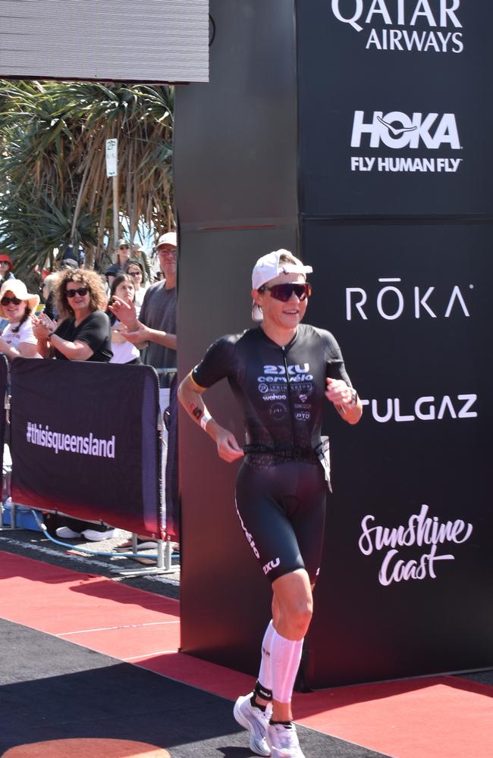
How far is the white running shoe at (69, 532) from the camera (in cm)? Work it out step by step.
Opposite edges: (55, 533), (80, 533)
True span across the line of sight ~ 21.2 cm
Apparent span = 80 - 55 = 25 px
Focal length ~ 1230 px
Depth = focal length * true span / apparent span = 1230 * 21.2 / 25 = 1043.0 cm
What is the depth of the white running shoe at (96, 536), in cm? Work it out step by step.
Opposite edges: (82, 534), (114, 533)
True span across the line of sight ~ 26.7 cm
Apparent span = sqrt((114 - 82)**2 + (534 - 533)**2) = 32 px
Depth = focal length * true span / apparent span = 1230 * 26.7 / 32 = 1026.3 cm
